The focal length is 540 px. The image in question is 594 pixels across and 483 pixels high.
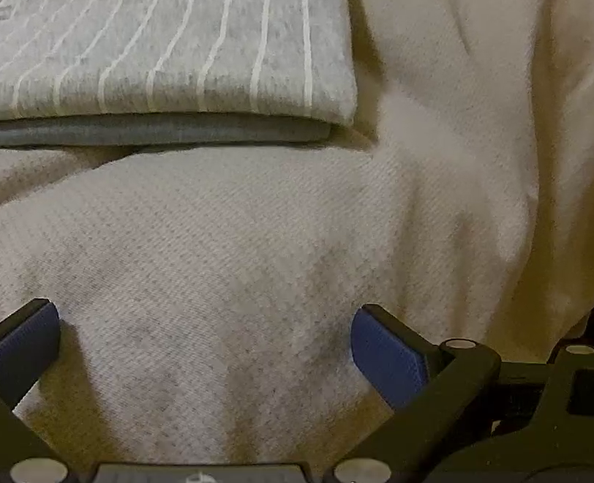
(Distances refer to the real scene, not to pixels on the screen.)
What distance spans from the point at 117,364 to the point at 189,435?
28 mm

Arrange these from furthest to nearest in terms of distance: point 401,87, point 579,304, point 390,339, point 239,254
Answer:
point 579,304 → point 401,87 → point 239,254 → point 390,339

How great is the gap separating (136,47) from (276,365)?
0.486ft

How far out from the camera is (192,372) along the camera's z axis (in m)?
0.145

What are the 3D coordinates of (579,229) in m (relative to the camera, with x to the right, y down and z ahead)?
(0.162, -0.003, 0.280)

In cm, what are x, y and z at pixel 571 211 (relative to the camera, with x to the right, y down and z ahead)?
(15.1, -1.3, 27.0)

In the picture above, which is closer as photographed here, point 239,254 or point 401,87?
point 239,254

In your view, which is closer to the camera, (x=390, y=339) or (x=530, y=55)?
(x=390, y=339)

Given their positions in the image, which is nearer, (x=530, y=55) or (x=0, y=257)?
(x=0, y=257)

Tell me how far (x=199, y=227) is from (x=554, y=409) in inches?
4.92

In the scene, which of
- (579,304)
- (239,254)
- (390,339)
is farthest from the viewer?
(579,304)

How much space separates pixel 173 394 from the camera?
14.2 cm

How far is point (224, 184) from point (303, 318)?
0.186 ft

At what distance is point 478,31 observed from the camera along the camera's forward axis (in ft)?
0.788

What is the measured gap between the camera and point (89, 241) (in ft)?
0.553

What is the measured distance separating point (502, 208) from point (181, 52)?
0.147 meters

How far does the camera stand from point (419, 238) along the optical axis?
188 mm

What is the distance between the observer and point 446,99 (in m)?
0.227

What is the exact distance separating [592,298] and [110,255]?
311 millimetres

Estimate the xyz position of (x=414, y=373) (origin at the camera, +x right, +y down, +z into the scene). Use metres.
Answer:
(0.024, 0.026, 0.104)

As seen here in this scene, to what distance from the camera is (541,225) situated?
258 millimetres

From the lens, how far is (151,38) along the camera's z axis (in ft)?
0.728

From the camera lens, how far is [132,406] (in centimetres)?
14.0
